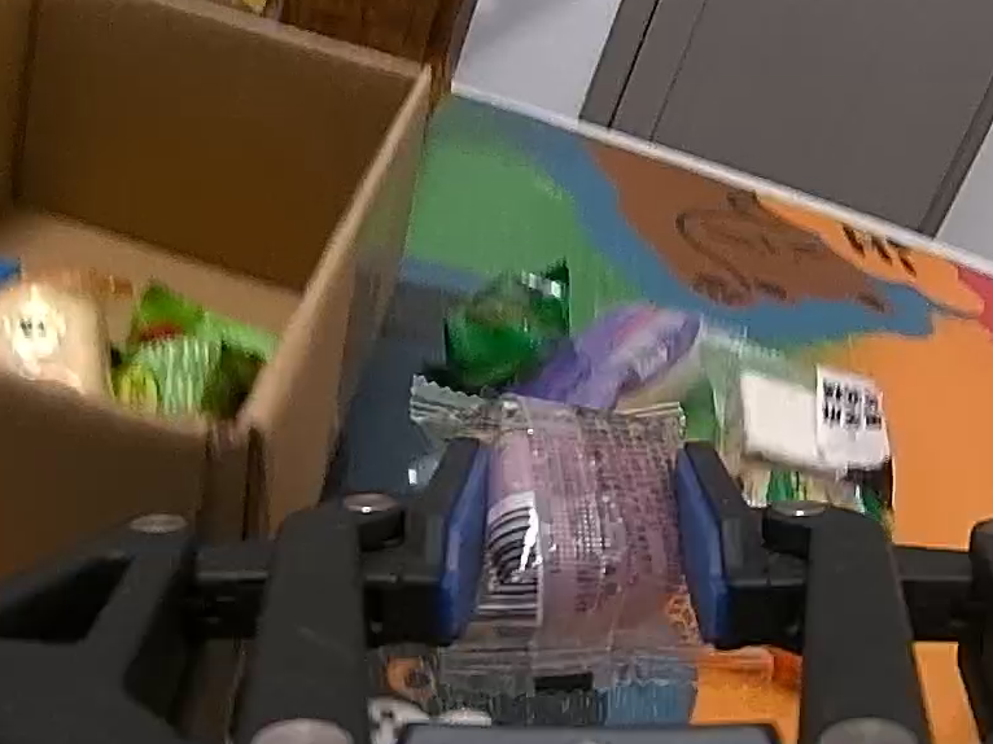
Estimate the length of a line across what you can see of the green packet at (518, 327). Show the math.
Real size ~ 4.5 cm
Edge pixels: (445, 345), (568, 315)
Size in pixels = sqrt((568 - 445)**2 + (345 - 315)**2) = 127 px
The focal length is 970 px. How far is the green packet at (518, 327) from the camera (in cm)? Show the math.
Distance = focal length * real size / size in pixels = 970 * 4.5 / 127 = 34.4 cm
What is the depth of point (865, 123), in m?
2.049
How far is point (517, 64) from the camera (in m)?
2.006
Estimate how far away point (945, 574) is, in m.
0.096
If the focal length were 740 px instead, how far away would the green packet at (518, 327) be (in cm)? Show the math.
Distance = focal length * real size / size in pixels = 740 * 4.5 / 127 = 26.2 cm
